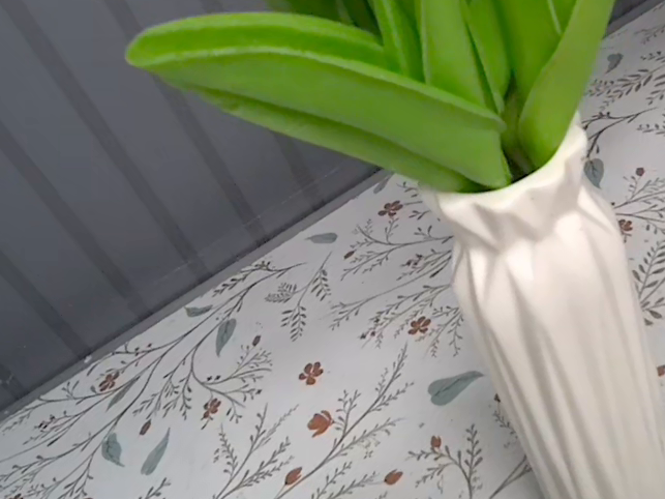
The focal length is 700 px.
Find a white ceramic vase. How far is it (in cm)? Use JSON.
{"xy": [542, 265], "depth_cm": 20.8}
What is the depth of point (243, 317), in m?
0.502
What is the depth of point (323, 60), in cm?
14.6
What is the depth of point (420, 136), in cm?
17.3
